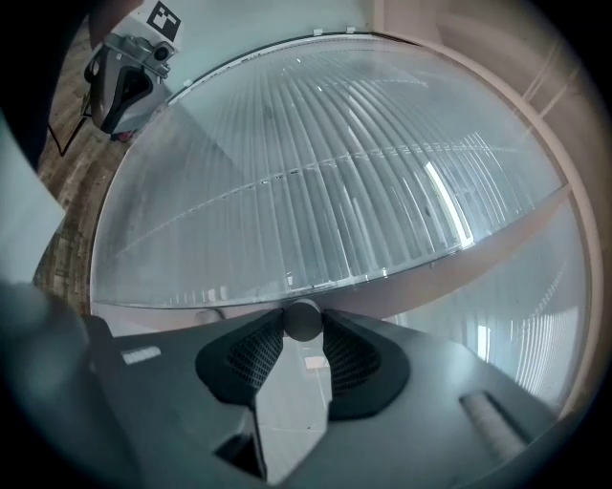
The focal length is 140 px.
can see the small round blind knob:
Yes
